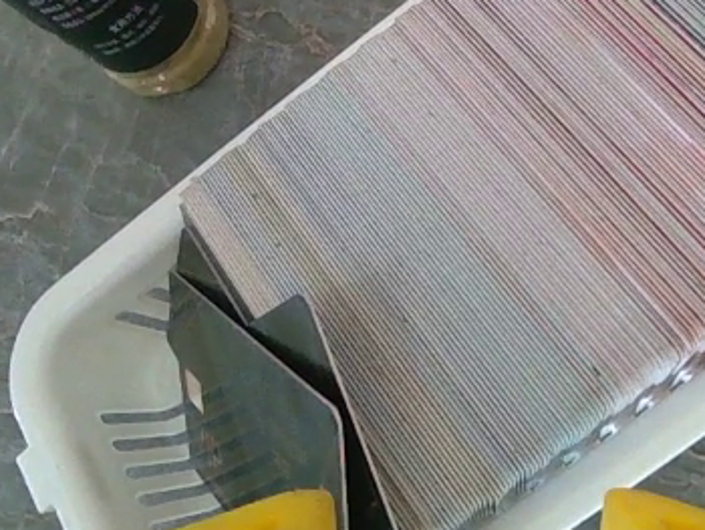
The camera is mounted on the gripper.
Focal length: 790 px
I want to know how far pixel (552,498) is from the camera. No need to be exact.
~14 cm.

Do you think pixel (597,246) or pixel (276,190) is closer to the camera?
Pixel (597,246).

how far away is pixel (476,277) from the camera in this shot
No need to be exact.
~14 cm.

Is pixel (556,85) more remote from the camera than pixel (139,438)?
No.

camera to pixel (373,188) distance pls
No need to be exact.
~15 cm.

